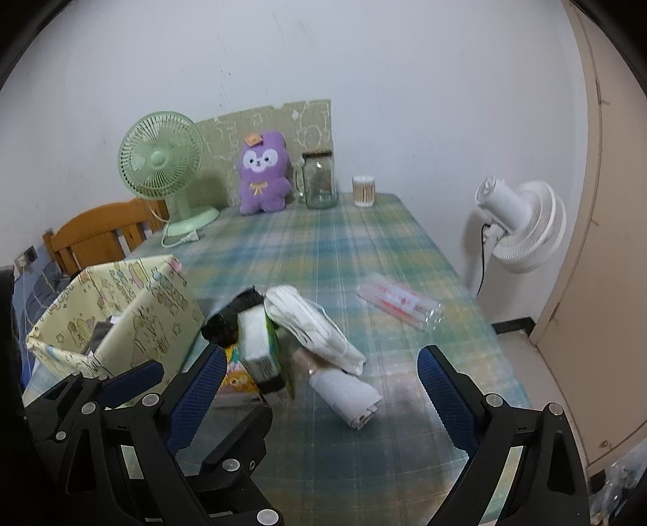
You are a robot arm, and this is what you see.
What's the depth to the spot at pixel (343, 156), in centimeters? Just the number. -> 62.1
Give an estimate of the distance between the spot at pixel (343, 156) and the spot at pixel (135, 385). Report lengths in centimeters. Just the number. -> 67.0
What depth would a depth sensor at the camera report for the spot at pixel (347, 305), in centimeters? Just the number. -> 29.5
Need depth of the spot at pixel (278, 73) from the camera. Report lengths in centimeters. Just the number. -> 48.3
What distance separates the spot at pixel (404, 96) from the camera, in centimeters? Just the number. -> 50.9
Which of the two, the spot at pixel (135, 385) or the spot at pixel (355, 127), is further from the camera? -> spot at pixel (355, 127)
